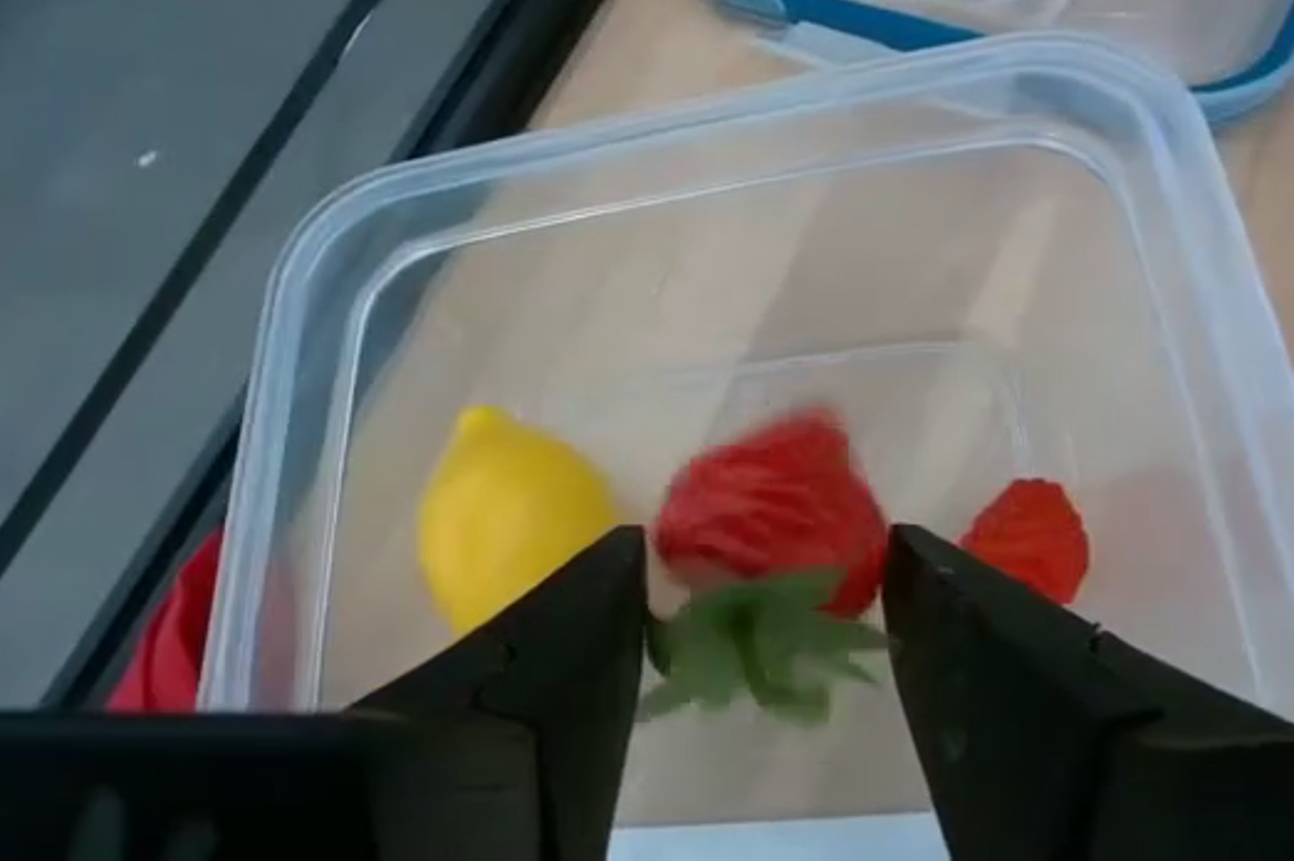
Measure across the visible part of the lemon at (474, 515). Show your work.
Real span ≈ 3.7 cm
Endpoints: (419, 557), (568, 446)
Span in pixels = √((568 − 419)² + (557 − 446)²) = 186 px
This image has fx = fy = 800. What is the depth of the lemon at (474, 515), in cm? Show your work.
Distance = focal length × real span / span in pixels = 800 × 3.7 / 186 = 15.9 cm
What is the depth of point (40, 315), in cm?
153.9
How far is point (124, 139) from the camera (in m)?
1.66
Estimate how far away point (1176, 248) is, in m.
0.12
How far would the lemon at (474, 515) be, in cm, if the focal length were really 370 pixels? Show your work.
Distance = focal length × real span / span in pixels = 370 × 3.7 / 186 = 7.4 cm
